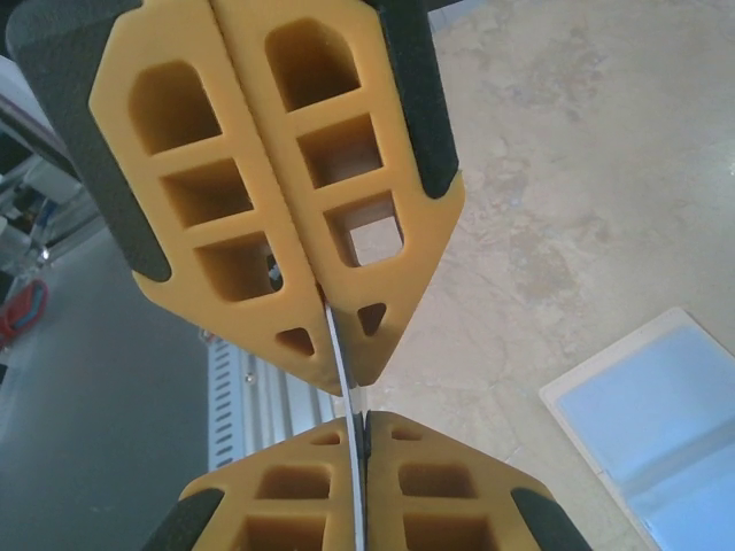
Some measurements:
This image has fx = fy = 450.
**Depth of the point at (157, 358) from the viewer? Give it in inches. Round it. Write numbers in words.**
twenty inches

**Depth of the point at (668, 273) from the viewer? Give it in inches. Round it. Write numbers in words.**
twelve inches

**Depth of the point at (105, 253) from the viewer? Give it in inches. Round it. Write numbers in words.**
twenty-eight inches

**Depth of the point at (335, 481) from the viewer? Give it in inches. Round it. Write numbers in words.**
three inches

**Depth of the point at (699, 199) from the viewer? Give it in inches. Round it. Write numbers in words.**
thirteen inches

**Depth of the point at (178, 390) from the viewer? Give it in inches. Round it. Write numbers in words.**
eighteen inches

